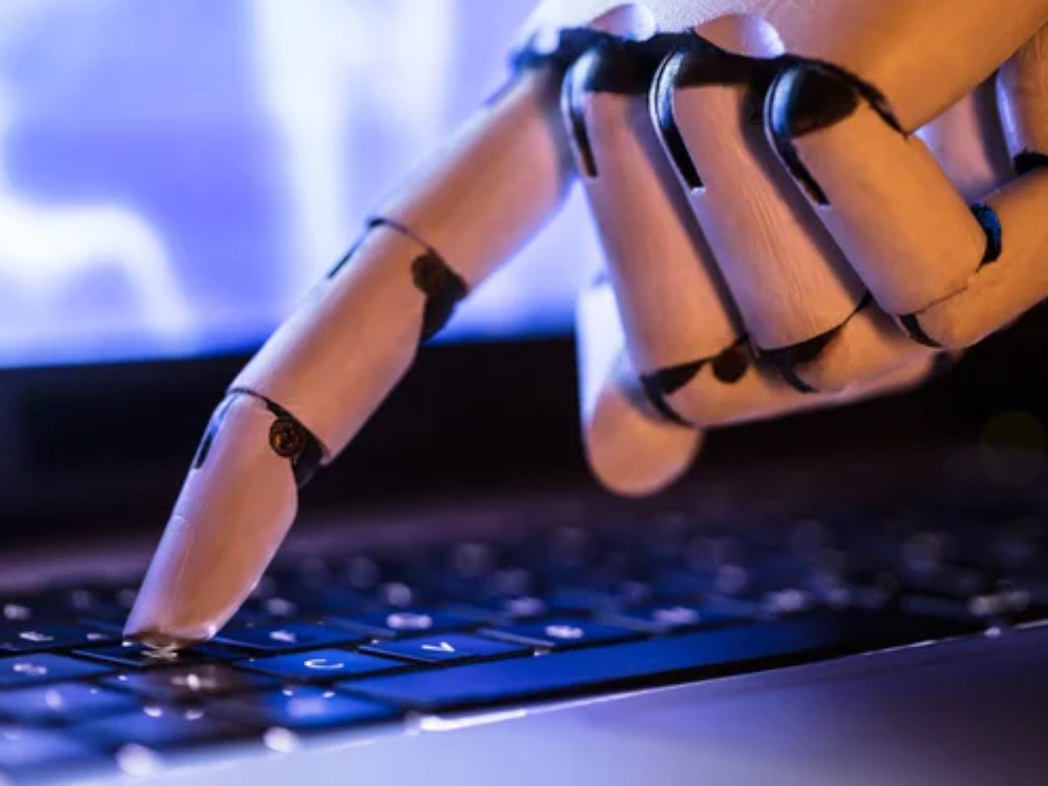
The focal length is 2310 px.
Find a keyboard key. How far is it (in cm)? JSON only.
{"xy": [643, 662], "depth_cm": 29.7}
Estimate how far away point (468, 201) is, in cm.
31.1
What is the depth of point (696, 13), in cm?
28.7
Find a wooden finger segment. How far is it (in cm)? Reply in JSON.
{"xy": [641, 220], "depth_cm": 29.8}
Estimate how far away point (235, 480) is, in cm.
29.4
